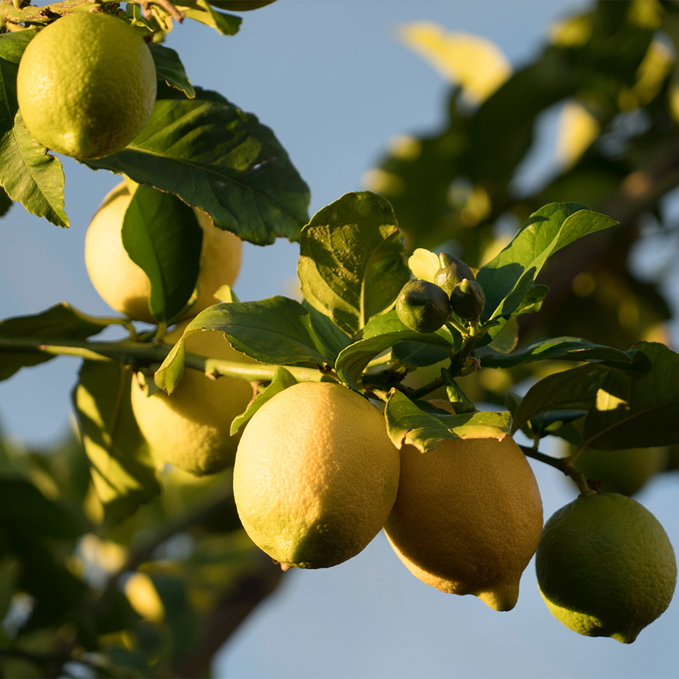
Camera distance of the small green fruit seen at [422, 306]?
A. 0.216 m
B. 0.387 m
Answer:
B. 0.387 m
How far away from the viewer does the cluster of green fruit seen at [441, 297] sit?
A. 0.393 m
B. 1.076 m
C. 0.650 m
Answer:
A. 0.393 m
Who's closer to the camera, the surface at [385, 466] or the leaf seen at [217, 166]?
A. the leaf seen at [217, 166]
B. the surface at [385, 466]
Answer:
B. the surface at [385, 466]
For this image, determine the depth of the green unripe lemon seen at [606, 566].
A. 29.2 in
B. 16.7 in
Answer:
B. 16.7 in
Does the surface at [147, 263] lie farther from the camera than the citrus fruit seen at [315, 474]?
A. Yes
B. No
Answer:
A. Yes
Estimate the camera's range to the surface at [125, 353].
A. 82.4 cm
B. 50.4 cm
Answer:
B. 50.4 cm
